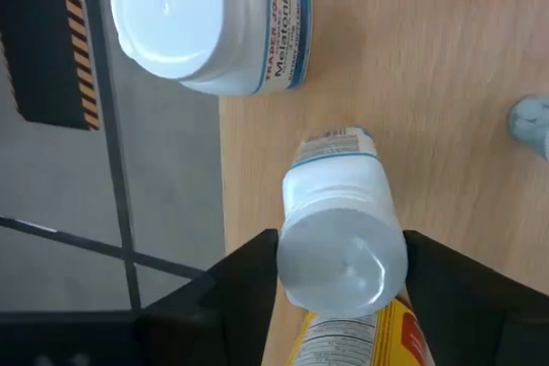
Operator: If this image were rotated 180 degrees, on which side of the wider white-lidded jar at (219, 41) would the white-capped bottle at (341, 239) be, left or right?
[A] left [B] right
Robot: [A]
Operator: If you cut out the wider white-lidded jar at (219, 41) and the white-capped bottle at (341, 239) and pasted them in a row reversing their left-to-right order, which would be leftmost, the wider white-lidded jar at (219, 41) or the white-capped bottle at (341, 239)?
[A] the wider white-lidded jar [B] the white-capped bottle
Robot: [B]
